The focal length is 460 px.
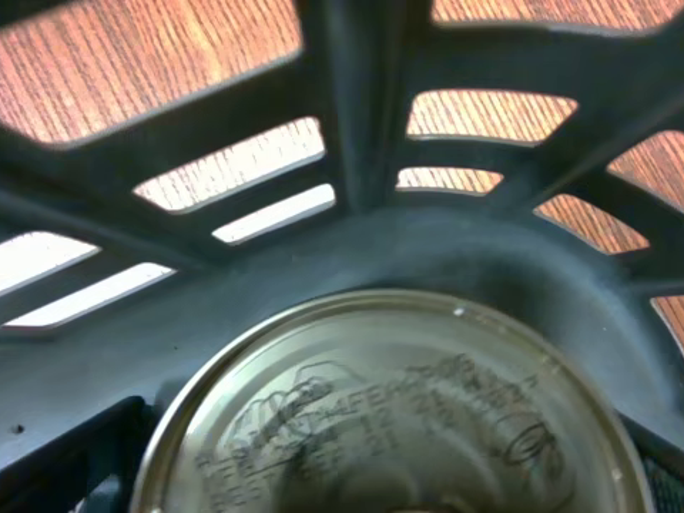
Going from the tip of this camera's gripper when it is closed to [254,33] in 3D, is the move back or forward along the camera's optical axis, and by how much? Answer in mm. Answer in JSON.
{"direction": "forward", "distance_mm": 40}

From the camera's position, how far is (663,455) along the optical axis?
6.6 cm

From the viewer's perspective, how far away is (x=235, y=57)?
135mm

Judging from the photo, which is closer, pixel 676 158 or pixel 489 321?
pixel 489 321

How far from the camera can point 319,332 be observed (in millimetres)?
72

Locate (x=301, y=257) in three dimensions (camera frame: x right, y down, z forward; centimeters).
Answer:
(-0.9, 0.0, 10.1)

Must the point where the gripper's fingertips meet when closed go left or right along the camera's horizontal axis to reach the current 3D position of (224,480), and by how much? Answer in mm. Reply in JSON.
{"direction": "left", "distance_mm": 20}

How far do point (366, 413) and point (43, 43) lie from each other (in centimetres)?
14.4

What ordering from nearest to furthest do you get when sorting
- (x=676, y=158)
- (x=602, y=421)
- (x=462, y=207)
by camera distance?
(x=602, y=421)
(x=462, y=207)
(x=676, y=158)

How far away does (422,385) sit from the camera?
67 millimetres

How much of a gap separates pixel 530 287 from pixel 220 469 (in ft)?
0.225

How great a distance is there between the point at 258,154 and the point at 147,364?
6.1 centimetres

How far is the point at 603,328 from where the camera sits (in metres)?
0.097

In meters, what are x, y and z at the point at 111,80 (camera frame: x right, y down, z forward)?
(-0.067, -0.051, 0.137)

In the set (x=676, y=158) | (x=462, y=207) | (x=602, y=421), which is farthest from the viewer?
(x=676, y=158)

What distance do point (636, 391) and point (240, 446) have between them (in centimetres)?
8.4

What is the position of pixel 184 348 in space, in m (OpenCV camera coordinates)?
(-0.034, 0.020, 0.100)

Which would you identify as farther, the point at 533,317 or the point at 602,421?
the point at 533,317

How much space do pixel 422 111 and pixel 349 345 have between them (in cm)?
8.6

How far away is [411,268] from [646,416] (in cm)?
6.1

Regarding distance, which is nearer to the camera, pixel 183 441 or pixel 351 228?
pixel 183 441

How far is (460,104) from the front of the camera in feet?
0.433

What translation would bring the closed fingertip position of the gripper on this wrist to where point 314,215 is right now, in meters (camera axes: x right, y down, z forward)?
(-0.009, -0.042, 0.001)

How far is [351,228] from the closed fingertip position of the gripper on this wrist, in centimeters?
4.0

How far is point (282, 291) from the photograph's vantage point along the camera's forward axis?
100 millimetres

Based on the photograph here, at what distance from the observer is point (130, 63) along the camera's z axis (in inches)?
5.38

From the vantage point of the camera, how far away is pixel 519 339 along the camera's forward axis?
0.226 feet
